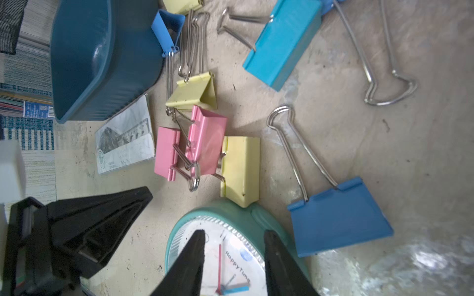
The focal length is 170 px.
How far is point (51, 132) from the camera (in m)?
0.622
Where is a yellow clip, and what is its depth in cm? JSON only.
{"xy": [241, 169], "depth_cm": 13.2}
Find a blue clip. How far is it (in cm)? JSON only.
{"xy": [338, 217], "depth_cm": 10.0}
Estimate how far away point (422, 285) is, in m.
0.093
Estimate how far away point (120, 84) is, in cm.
20.6
